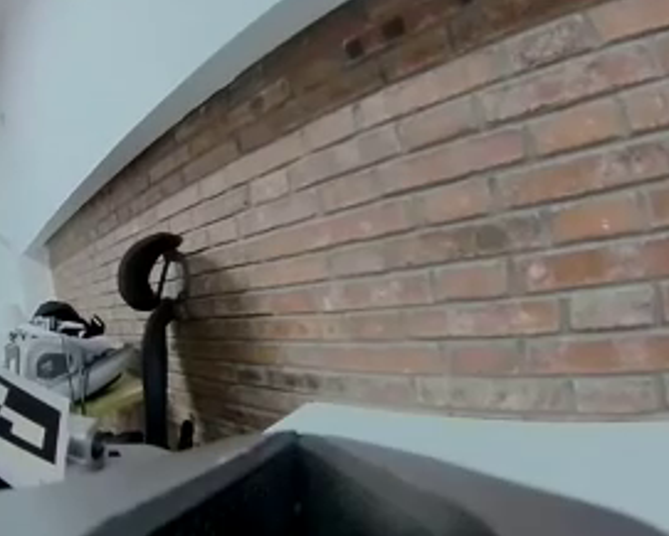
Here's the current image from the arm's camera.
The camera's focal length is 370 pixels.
Work out which of point (418, 127) and point (327, 351) is closer to the camera.
Answer:
point (418, 127)
Estimate, in the real 3D scene, the distance from point (292, 198) to point (201, 198). (Unit: millimeters) Just the number.
Answer:
300
Is the camera more than 410 millimetres away from point (440, 344)? Return a boolean.
Answer:
True
Compared with point (541, 184), is point (201, 198) farther from the camera? Return a boolean.
Answer:
True
How far are point (327, 351) and point (23, 117) from each other (millimeters)? Just the number.
Answer:
1932
how far away is point (292, 198) from the camera in this shot
(Unit: millimeters) Just the number.
Answer:
689
